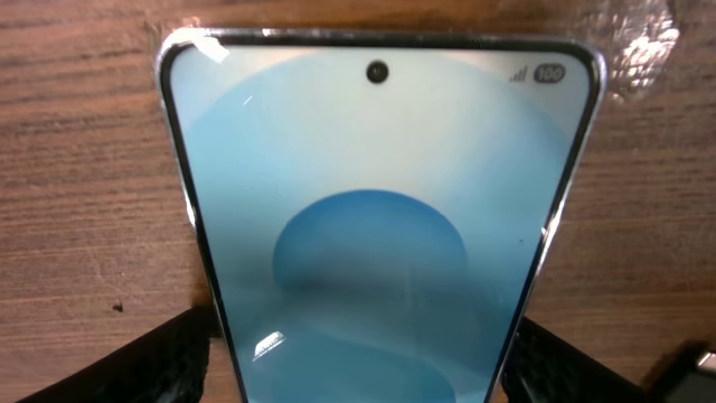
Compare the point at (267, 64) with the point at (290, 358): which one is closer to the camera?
The point at (267, 64).
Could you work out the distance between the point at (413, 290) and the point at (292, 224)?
0.030m.
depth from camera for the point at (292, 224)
0.071m.
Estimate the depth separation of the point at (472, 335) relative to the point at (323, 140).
0.024m.
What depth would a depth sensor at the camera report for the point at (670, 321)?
0.097m.
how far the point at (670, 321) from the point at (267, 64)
0.119m.
